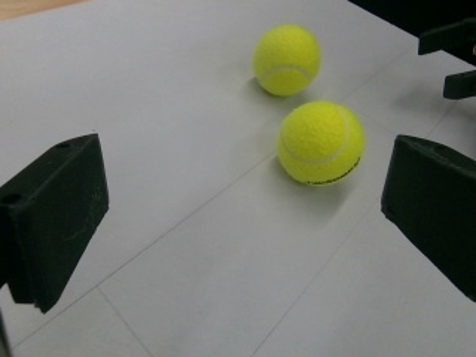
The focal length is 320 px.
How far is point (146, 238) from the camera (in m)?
0.22
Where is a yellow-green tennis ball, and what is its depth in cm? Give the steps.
Pixel: (286, 55)
Edges: (255, 75), (317, 44)
Apparent size = √((317 − 255)² + (75 − 44)²) = 69 px
Physical size ≈ 6.4 cm
Distance = focal length × physical size / apparent size = 320 × 6.4 / 69 = 29.7 cm
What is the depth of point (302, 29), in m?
0.30
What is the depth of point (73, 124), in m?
0.27
